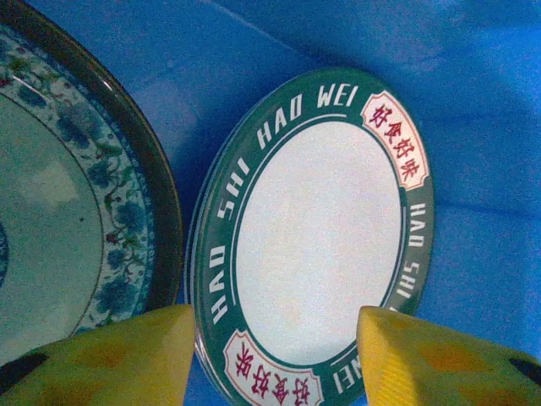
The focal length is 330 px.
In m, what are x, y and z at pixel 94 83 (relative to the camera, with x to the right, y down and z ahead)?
(-0.052, -0.035, 0.096)

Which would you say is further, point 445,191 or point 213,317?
point 445,191

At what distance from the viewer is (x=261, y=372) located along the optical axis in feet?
0.498

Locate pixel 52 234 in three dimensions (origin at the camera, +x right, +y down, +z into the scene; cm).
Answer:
(-6.9, 1.0, 10.4)

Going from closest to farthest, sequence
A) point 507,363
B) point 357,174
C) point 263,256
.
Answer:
point 507,363 → point 263,256 → point 357,174

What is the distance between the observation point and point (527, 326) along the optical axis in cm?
18.6

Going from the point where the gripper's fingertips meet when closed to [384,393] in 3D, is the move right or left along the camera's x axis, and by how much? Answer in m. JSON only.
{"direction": "right", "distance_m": 0.024}

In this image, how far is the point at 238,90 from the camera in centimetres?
14.5

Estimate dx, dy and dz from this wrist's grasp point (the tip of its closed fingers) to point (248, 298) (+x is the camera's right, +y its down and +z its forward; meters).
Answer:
(-0.011, 0.009, 0.056)

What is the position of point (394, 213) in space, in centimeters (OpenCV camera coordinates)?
(8.0, 0.7, 21.2)

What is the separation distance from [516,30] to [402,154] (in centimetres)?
8.8

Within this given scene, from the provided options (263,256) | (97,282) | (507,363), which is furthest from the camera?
(263,256)

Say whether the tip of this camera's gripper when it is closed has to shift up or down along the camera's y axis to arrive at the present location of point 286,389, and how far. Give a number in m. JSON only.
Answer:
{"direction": "down", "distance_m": 0.059}

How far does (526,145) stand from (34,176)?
0.801 feet

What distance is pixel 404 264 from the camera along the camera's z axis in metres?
0.219

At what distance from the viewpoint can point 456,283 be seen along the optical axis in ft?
0.707

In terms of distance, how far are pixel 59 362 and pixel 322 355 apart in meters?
0.153

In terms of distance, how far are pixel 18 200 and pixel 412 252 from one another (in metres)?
0.213

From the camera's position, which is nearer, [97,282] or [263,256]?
[97,282]

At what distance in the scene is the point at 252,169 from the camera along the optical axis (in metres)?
0.136

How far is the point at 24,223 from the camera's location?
0.099 meters

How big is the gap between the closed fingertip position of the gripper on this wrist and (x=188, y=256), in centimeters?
4.3

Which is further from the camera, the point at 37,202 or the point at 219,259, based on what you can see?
the point at 219,259

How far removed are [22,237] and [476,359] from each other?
122 mm

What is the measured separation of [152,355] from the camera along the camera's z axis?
0.064 m

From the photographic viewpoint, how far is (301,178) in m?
0.163

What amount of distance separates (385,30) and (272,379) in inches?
6.43
